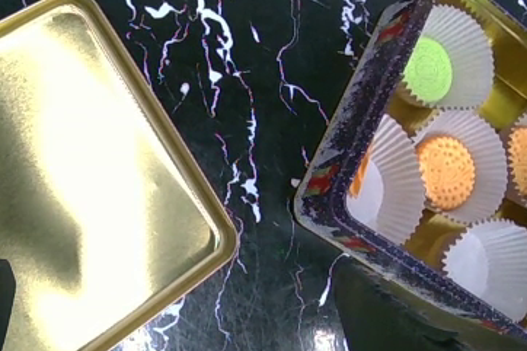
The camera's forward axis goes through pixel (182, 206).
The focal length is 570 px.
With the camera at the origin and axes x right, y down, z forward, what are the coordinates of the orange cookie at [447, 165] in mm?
(173, -27, 370)
